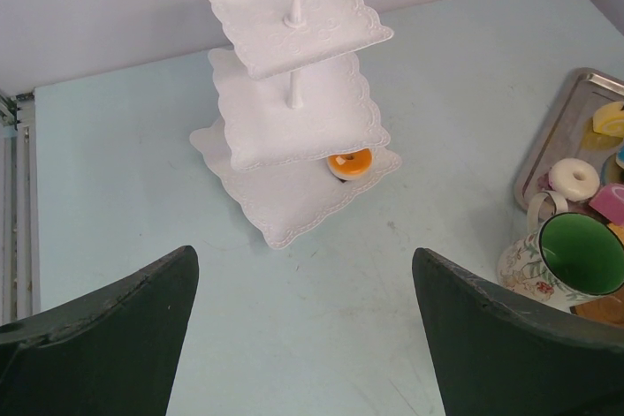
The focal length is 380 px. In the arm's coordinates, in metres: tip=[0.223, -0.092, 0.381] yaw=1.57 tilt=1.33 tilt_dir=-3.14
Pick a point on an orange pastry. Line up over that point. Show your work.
Orange pastry: pixel (347, 165)
Spot straight below the gripper: (305, 350)
Offset right in the picture ≈ 0.062 m
Offset up in the picture ≈ 0.255 m
Picture right, in the arm's axes = (cos(yaw), sin(yaw)) = (cos(1.57), sin(1.57)) = (0.001, 1.000)
Picture up, in the arm's axes = (-sin(yaw), cos(yaw)) = (-1.000, 0.001)
Move = offset right × picture right + offset up × picture up = 0.062 × (0.001, 1.000) + 0.255 × (-1.000, 0.001) = (-0.255, 0.062) m
New position = tip + move = (0.223, -0.092) + (-0.255, 0.062) = (-0.032, -0.030) m
Distance to move = √((-0.255)² + 0.062²) = 0.262 m
Lined up before the move (within 0.02 m)? 0.262 ≥ 0.02, so no
